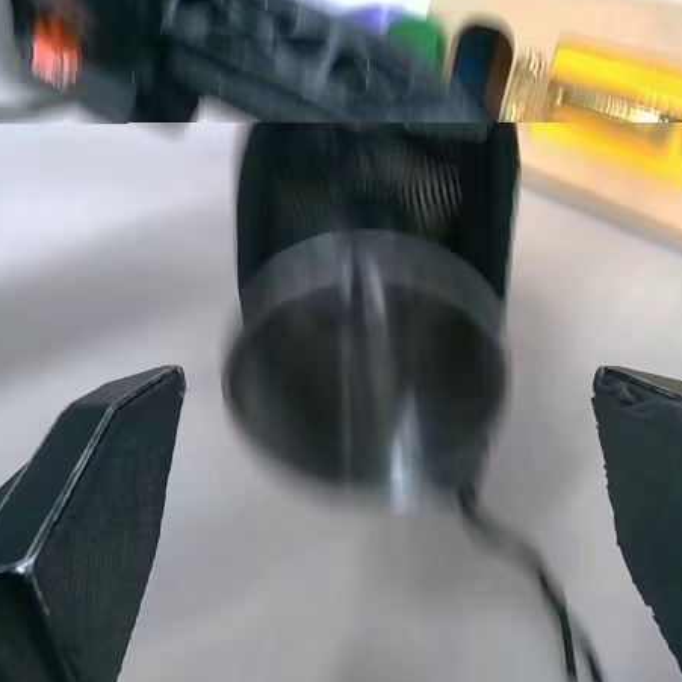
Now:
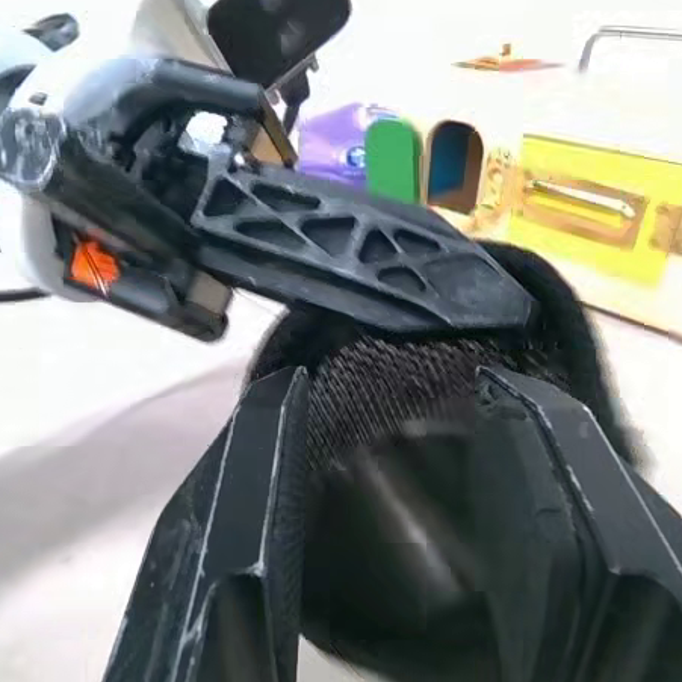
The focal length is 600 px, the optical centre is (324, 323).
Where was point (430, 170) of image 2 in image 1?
[452, 75]
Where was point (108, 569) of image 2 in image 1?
hidden
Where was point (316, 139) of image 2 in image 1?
hidden
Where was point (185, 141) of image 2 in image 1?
out of view
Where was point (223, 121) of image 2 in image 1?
out of view
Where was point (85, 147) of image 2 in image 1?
out of view
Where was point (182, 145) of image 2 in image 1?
out of view
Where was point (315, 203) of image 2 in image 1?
moved
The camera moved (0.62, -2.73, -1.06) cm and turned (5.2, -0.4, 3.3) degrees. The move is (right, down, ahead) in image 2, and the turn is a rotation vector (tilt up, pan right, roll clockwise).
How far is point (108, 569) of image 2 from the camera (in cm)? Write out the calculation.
Same point in image 1: hidden, so can't triangulate
Estimated depth ≈ 22.7 cm
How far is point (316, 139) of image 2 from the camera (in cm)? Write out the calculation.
Same point in image 1: hidden, so can't triangulate
Estimated depth ≈ 51.9 cm
